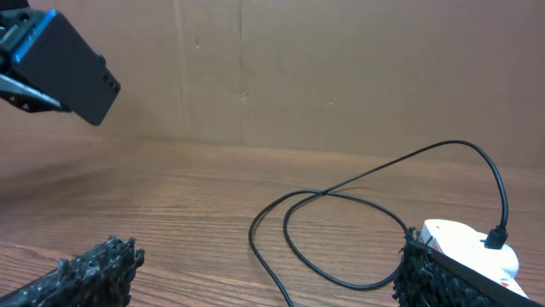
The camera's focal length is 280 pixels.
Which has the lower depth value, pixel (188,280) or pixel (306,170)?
Pixel (188,280).
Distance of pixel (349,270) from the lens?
32.4 centimeters.
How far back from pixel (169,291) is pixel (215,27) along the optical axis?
27.7 centimeters.
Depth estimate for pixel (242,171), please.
54.6 centimeters.
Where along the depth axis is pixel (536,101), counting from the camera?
51.9 centimeters.
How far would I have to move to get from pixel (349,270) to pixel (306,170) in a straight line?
25.3 centimeters.
